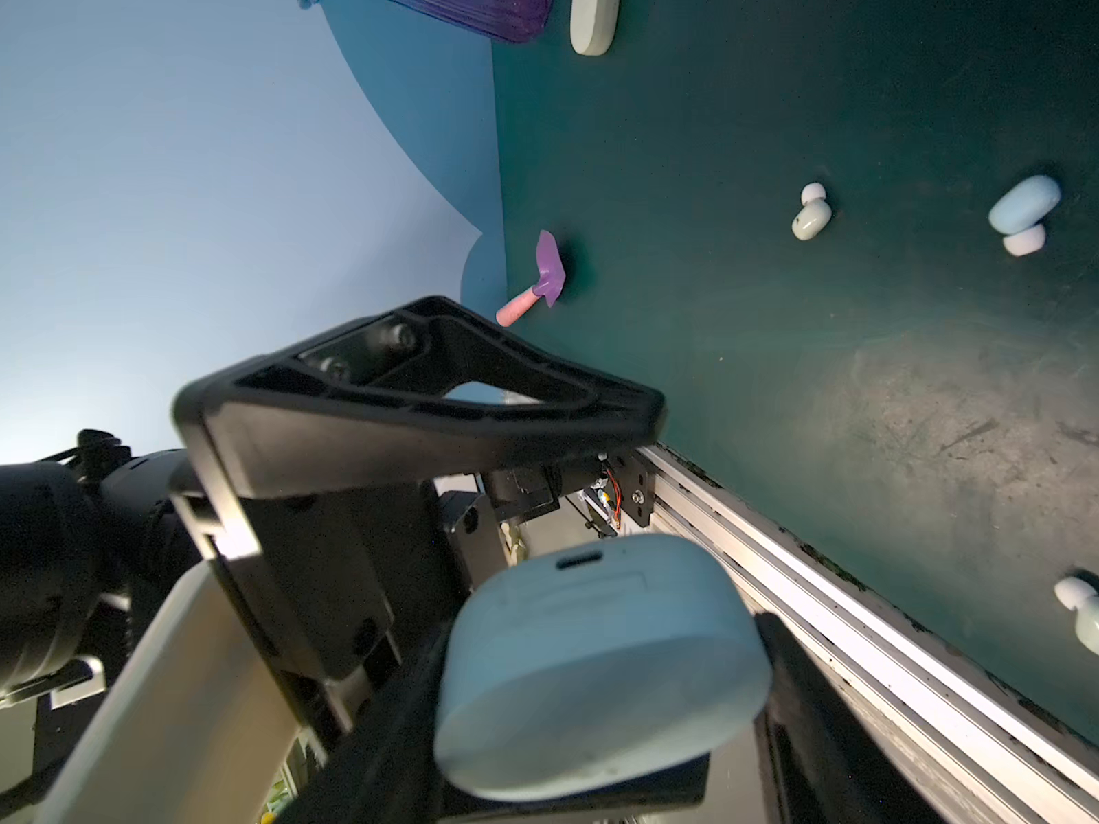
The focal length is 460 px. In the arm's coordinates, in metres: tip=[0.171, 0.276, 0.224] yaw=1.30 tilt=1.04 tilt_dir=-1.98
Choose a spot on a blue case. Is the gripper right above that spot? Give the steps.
Blue case: at (608, 627)
Going straight down, the gripper lands at: (1031, 424)
Gap right in the image ≈ 0.013 m (as if seen from straight overhead; perspective puts the point's pixel left of the landing spot)
Gap up in the image ≈ 0.023 m (as if seen from straight overhead; perspective puts the point's pixel below the landing spot)
Image right, in the arm's axes = (cos(yaw), sin(yaw)) = (cos(1.30), sin(1.30)) = (0.267, 0.964)
Image up, in the arm's axes = (-sin(yaw), cos(yaw)) = (-0.964, 0.267)
Move = gap right × image right + gap up × image up = 0.013 × (0.267, 0.964) + 0.023 × (-0.964, 0.267) = (-0.019, 0.019) m
Target = tip + move = (0.171, 0.276) + (-0.019, 0.019) = (0.152, 0.295) m
Distance to move = √((-0.019)² + 0.019²) = 0.027 m
Lined up (within 0.02 m)? 0.027 ≥ 0.02, so no
